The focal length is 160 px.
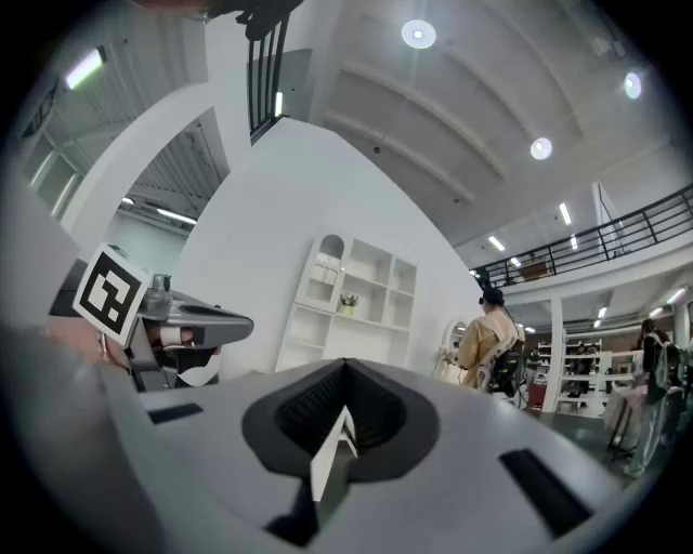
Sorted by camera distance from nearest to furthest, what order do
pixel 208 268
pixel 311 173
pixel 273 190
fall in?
pixel 208 268 < pixel 273 190 < pixel 311 173

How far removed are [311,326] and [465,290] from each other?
83.28 inches

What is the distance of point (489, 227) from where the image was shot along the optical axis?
4.187 m

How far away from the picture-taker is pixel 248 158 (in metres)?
1.421

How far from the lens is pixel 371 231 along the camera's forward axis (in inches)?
66.12

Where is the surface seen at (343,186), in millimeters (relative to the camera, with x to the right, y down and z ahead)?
(-42, -1020, 1697)

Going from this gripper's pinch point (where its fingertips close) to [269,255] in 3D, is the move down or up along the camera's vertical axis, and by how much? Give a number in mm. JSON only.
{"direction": "up", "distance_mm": 233}

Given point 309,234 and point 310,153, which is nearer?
point 309,234

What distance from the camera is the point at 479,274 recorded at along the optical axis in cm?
434.3

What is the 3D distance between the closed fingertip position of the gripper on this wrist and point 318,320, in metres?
1.261

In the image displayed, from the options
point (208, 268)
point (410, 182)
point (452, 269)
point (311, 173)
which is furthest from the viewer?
point (410, 182)

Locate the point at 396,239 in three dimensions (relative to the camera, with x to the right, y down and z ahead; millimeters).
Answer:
(555, -424, 1769)

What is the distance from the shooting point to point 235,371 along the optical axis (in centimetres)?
100.0

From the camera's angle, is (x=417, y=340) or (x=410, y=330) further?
(x=417, y=340)

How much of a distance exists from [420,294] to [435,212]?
14.044 ft

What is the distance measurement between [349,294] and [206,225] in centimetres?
141.2

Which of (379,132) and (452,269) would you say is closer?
(452,269)

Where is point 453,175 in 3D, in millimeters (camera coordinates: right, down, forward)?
(3246, -3125, 4032)

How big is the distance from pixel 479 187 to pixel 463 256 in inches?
100.23

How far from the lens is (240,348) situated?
3.473 feet

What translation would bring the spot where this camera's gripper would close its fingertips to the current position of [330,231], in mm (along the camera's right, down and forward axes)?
(-124, -416, 1140)

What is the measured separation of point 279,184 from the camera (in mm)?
1460

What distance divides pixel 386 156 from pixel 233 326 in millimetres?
5225

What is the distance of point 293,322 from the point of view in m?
1.243

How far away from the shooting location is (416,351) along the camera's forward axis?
5.135ft

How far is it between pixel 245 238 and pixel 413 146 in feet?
16.163

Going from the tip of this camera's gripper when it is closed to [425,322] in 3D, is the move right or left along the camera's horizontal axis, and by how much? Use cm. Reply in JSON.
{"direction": "right", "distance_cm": 86.1}
